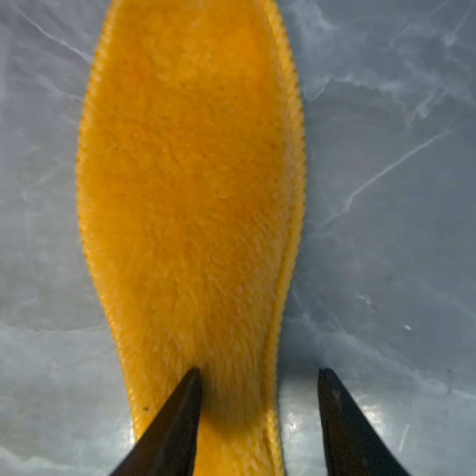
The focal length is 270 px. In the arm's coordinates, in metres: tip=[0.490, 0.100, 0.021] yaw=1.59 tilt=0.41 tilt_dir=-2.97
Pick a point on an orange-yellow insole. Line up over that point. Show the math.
Orange-yellow insole: at (192, 151)
Where the gripper would land: (261, 384)
Gap right in the image: about -0.025 m
Gap up in the image: about 0.077 m
Image right, in the arm's axes = (cos(yaw), sin(yaw)) = (cos(1.59), sin(1.59)) = (-0.019, 1.000)
Image up, in the arm's axes = (-sin(yaw), cos(yaw)) = (-1.000, -0.019)
Move = gap right * image right + gap up * image up = -0.025 * (-0.019, 1.000) + 0.077 * (-1.000, -0.019) = (-0.077, -0.026) m
Target = tip + move = (0.490, 0.100) + (-0.077, -0.026) = (0.413, 0.074) m
Length of the move = sqrt((-0.077)^2 + (-0.026)^2) = 0.081 m
Lined up before moving (within 0.02 m)? 0.081 >= 0.02, so no
